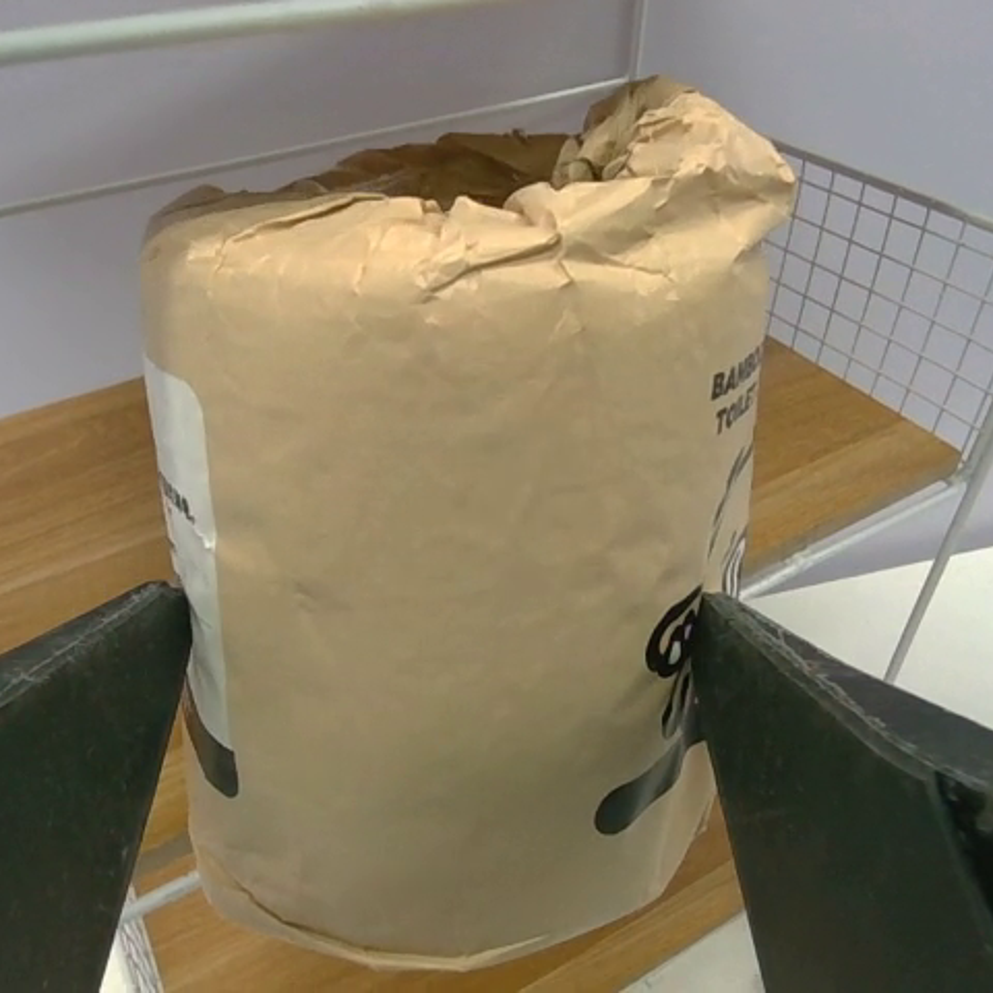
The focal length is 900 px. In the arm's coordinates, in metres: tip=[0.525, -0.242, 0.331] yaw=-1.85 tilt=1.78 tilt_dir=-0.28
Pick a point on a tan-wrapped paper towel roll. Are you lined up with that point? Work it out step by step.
Tan-wrapped paper towel roll: at (456, 325)
Going straight down, the gripper lands at: (435, 609)
Gap right in the image ≈ 0.004 m
Gap up in the image ≈ -0.017 m (measured in the arm's xy plane; from this camera angle, the point appears above the landing spot)
Image right, in the arm's axes = (cos(yaw), sin(yaw)) = (cos(-1.85), sin(-1.85)) = (-0.276, -0.961)
Image up, in the arm's axes = (-sin(yaw), cos(yaw)) = (0.961, -0.276)
Move = gap right × image right + gap up × image up = 0.004 × (-0.276, -0.961) + (-0.017) × (0.961, -0.276) = (-0.017, 0.001) m
Goal = tip + move = (0.525, -0.242) + (-0.017, 0.001) = (0.508, -0.241) m
Length of the move = √((-0.017)² + 0.001²) = 0.017 m
Lined up (within 0.02 m)? 0.017 < 0.02, so yes
